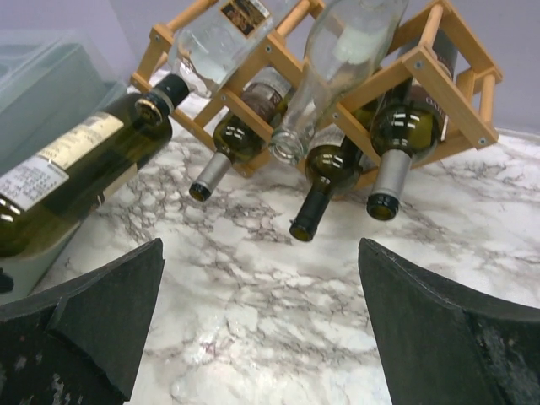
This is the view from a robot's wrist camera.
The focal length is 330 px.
[request] The wooden wine rack @ [471, 130] would end up on which side, left or right, if the picture were turned through 180°?
[reply] left
[request] If the olive-green wine bottle @ [51, 191] slid straight toward the gripper, which way would it move across this image, left or right?
[reply] right
